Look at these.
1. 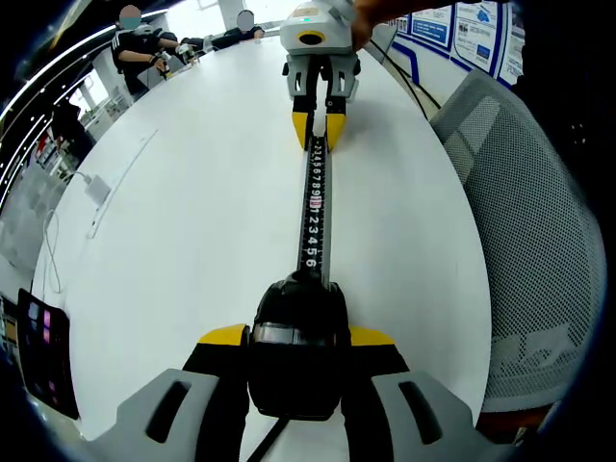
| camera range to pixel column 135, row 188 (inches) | 10.2 |
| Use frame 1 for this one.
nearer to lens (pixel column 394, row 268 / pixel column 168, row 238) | pixel column 394, row 268 |
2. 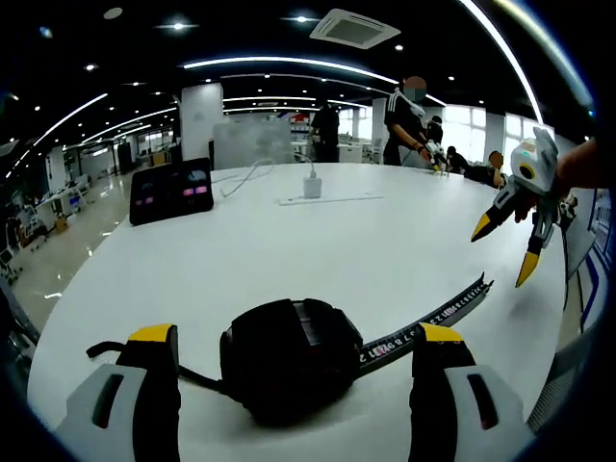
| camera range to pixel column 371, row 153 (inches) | 195.7 |
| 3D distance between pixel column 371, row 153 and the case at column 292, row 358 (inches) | 223.9 |
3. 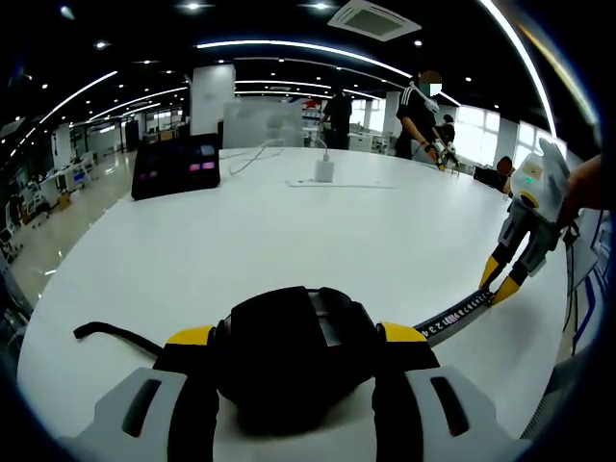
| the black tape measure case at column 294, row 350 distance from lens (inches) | 2.7 |
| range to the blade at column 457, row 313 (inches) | 6.1 |
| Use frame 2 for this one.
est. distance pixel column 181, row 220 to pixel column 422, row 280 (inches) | 18.8 |
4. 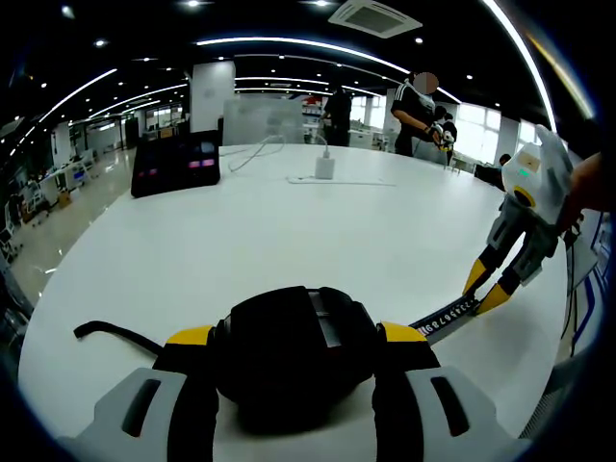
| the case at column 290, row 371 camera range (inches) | 2.8 |
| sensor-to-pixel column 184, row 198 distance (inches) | 14.2 |
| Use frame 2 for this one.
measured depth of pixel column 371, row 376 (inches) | 5.4 |
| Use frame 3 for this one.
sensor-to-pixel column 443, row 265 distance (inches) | 9.8 |
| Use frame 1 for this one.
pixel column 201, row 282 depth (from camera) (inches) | 7.2 |
